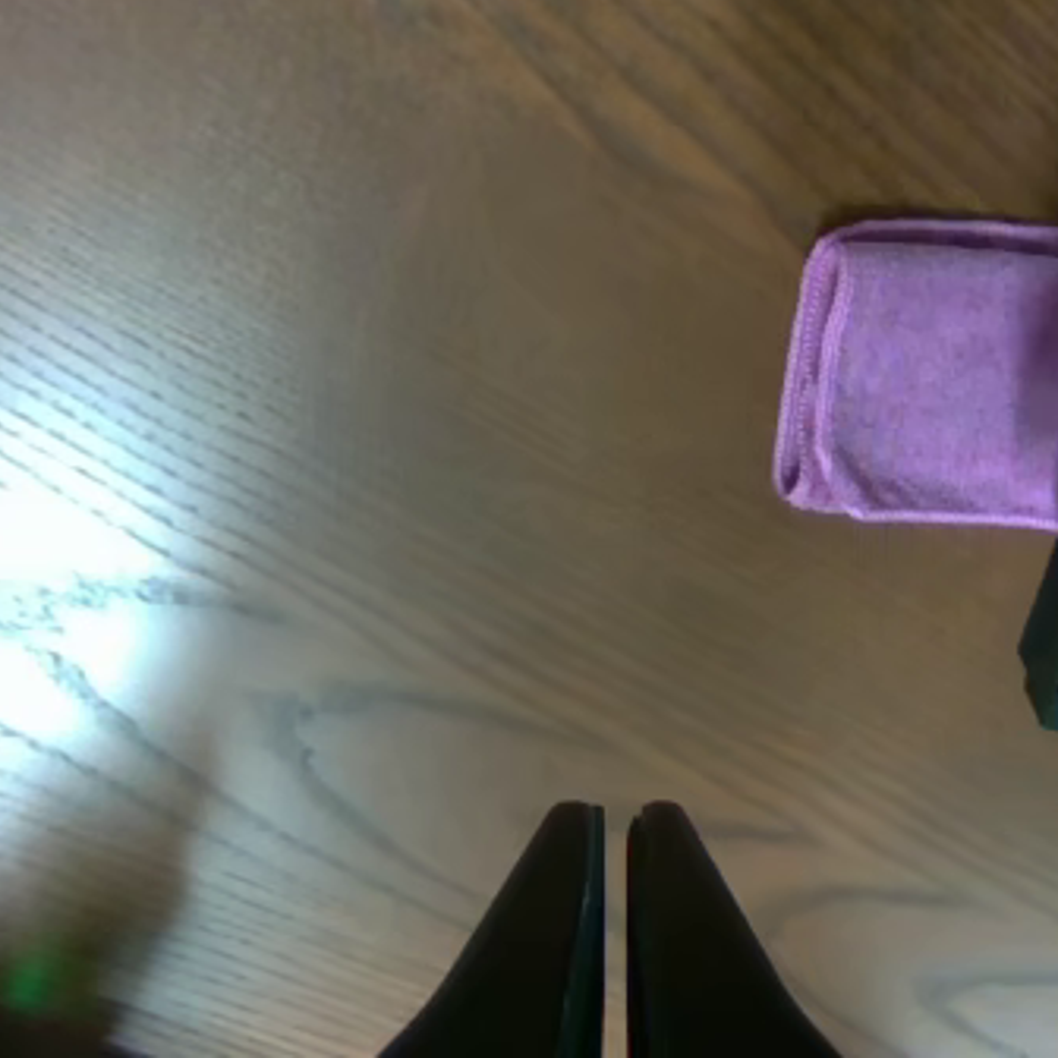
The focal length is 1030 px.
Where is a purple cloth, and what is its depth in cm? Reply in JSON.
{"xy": [984, 329], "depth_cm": 35.6}
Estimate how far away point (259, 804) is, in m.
0.36
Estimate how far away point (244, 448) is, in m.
0.32
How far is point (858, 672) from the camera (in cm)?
38.9
